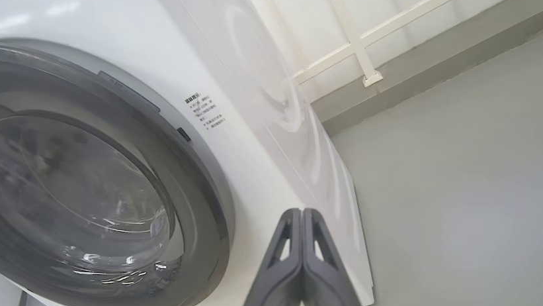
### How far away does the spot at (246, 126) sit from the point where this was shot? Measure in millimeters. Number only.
417

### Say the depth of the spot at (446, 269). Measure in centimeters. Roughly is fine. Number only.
57

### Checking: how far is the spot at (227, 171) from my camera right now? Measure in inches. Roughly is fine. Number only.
18

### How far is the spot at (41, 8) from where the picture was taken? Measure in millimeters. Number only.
372

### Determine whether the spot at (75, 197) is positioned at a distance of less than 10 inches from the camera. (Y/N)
N.

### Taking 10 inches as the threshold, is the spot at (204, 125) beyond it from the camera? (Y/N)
Y.

